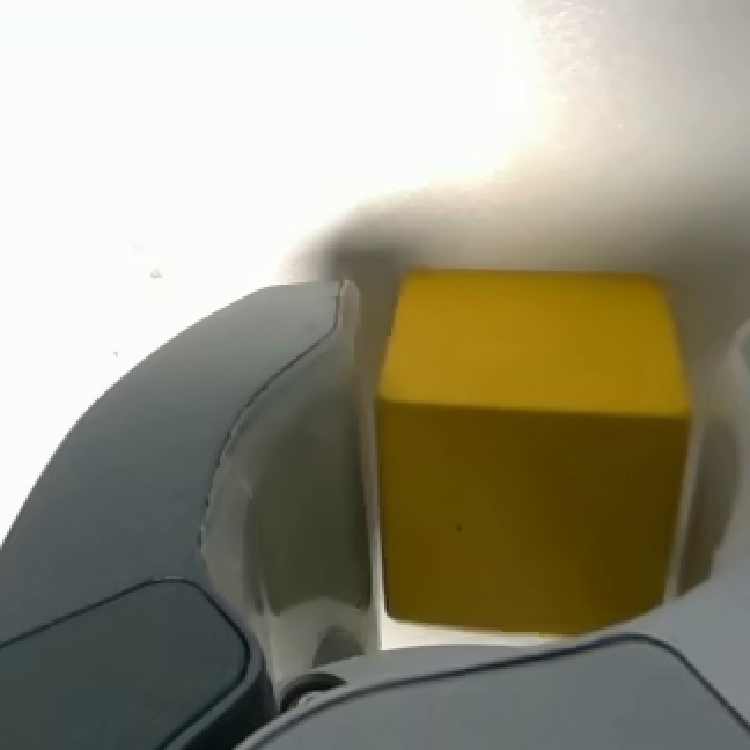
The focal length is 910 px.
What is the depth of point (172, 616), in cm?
7.3
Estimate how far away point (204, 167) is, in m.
0.147
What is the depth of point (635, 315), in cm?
13.0
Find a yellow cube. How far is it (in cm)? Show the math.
Location: (533, 450)
Edge pixels: (379, 449), (685, 457)
Span in the image = √((685 - 379)² + (457 - 449)²) = 306 px
Real span ≈ 3.8 cm
Distance from the camera = focal length × real span / span in the image = 910 × 3.8 / 306 = 11.3 cm
